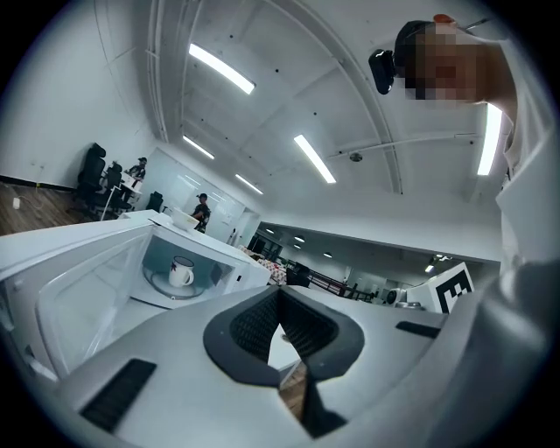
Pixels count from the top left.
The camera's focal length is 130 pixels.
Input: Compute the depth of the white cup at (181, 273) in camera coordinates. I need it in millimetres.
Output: 369 mm
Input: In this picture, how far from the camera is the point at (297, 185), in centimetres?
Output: 478.5 cm
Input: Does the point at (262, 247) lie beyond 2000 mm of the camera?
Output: Yep
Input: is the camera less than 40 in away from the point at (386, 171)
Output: Nope
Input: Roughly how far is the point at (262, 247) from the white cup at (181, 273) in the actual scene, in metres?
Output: 4.005 m
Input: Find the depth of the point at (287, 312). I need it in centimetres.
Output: 8.9 cm
